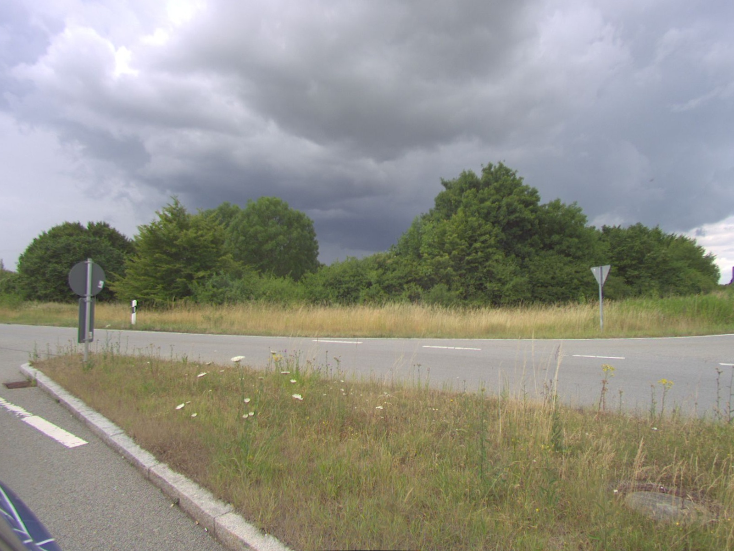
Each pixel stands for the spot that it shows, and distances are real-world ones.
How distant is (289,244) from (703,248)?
103 ft

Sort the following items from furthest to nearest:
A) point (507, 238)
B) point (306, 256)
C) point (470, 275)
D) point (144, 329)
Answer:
point (306, 256) → point (507, 238) → point (470, 275) → point (144, 329)

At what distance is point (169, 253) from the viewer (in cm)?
2742

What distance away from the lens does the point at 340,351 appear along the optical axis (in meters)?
10.5

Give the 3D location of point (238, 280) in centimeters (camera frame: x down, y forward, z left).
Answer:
(33, 2845, 795)

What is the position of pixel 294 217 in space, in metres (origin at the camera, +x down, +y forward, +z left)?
(-4.04, 33.09, 5.20)

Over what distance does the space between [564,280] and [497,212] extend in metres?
5.94

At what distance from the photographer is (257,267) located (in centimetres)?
3147

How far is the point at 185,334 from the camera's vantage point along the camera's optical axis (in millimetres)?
15568

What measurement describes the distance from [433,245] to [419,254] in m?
1.06

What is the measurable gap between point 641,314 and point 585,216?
40.6ft

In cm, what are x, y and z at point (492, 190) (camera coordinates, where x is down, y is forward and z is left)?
(-549, 3031, -833)

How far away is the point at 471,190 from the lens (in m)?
31.9

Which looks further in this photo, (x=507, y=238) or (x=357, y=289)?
(x=507, y=238)

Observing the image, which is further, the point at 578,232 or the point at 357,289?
the point at 578,232

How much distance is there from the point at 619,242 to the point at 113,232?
47218mm

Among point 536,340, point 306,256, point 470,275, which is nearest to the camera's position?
point 536,340

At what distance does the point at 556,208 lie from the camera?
31.6 metres

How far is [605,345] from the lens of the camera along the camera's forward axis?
1178 cm

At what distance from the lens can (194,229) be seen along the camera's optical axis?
27166mm

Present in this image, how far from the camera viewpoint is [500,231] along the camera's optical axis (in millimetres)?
28506

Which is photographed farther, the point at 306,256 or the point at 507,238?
the point at 306,256

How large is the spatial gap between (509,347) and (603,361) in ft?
8.45
